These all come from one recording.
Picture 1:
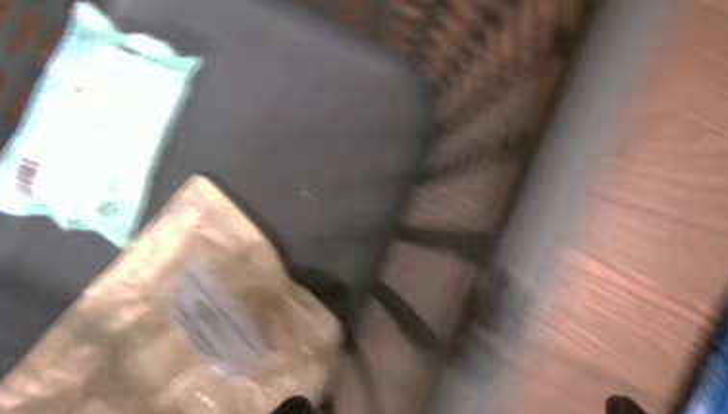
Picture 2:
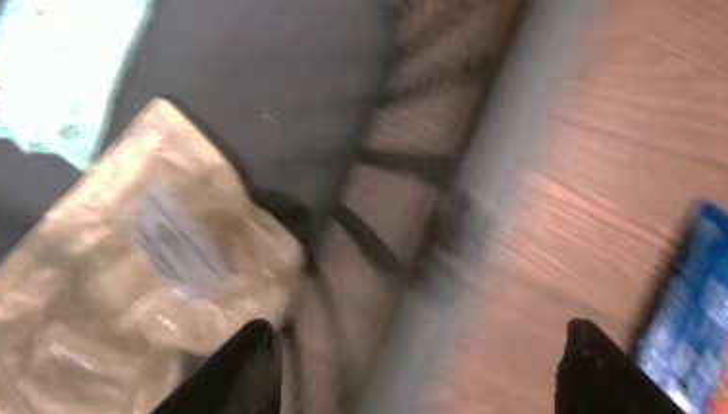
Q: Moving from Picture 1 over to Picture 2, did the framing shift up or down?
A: Down
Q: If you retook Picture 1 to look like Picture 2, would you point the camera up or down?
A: Down
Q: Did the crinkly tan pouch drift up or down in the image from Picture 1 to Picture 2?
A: Up
